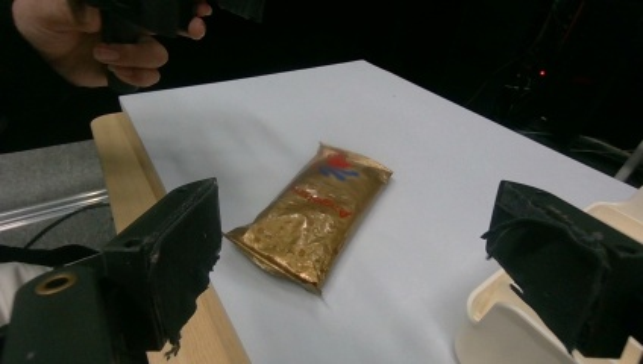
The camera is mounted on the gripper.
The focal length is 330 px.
How far is the spot at pixel (320, 246) from where the picture was taken? Answer in a sentence.
=> I'd estimate 28 cm.
How far off is the spot at pixel (504, 304) from whoever took this picture? Tell me briefly.
=> Roughly 17 cm from the viewpoint.
need distance the spot at pixel (31, 18) to the spot at pixel (498, 234)
Tell me briefly.
=> 31 cm
what is distance of the spot at pixel (326, 199) to the camera
Answer in a sentence.
=> It's 32 cm away.
For this image, determine the depth of the spot at pixel (31, 18). Tell me briefly.
=> Estimated at 23 cm.
Of the spot at pixel (20, 178) and the spot at pixel (240, 87), which has the smaller depth? Answer in a sentence.
=> It's the spot at pixel (240, 87).
Give me the range from the camera to the spot at pixel (498, 234). Tell me briefly.
=> Around 9 cm.
